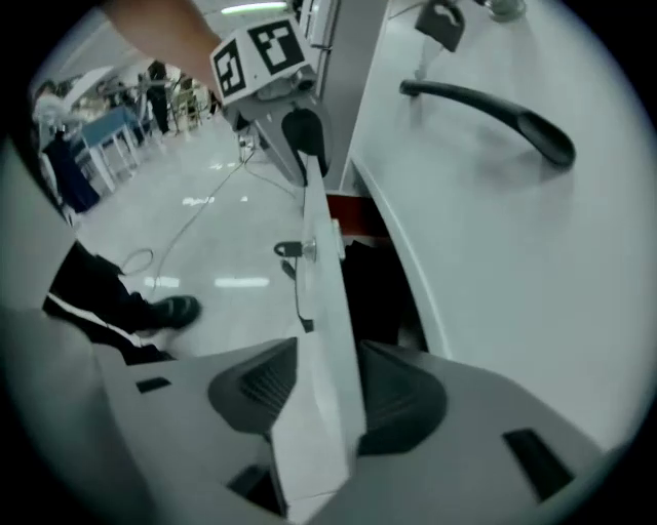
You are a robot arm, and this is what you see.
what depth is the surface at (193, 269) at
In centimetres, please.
Roughly 50.3 cm.
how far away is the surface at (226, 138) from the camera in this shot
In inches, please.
That's 47.5 in.
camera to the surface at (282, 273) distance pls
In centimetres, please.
Roughly 58.2 cm from the viewpoint.
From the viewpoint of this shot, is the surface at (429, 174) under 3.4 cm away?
no
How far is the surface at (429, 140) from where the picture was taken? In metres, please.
Its depth is about 0.076 m.
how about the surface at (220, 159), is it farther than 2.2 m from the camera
no
